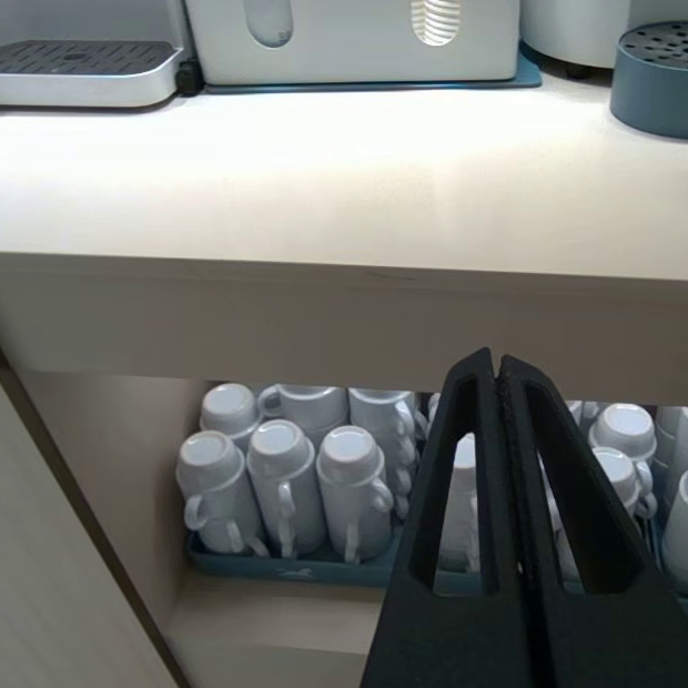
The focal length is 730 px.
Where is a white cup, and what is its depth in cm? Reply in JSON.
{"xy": [282, 451], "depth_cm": 75.8}
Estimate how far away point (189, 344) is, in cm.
47.9
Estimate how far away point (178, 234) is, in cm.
45.0
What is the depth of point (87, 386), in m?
0.61
